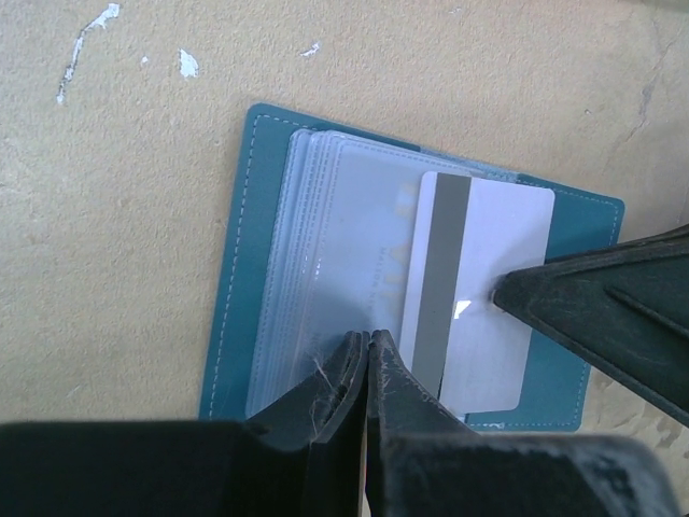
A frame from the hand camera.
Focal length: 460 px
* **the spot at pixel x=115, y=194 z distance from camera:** 14 centimeters
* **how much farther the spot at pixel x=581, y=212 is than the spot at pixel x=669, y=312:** 4 centimeters
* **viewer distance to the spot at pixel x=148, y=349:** 15 centimeters
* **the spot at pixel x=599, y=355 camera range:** 14 centimeters
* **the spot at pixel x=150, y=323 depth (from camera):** 14 centimeters
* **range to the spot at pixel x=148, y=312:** 14 centimeters
